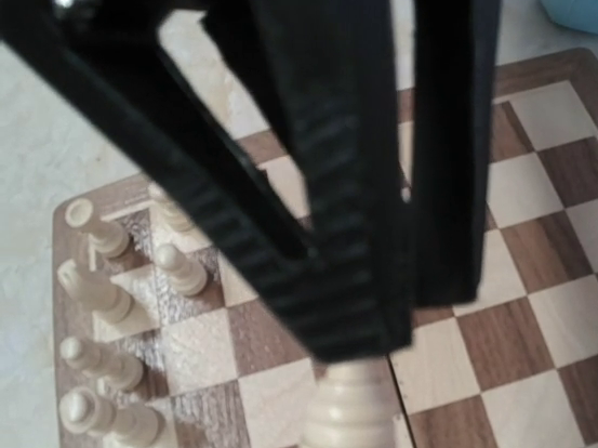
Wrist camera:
Compute the depth of the pawn at column 186, row 274 in camera coordinates. (Unit: centimetres) No need to be exact. -> Relative to the camera, the pawn at column 186, row 274 sits at a depth of 22 centimetres.
Compute the depth of the board at column 544, row 393 in camera coordinates. (Unit: centimetres) No need to be exact. -> Relative to the camera, the board at column 544, row 393 sits at a depth of 19 centimetres.
In this image, is the pawn at column 186, row 274 narrower than 3 centimetres? -> yes
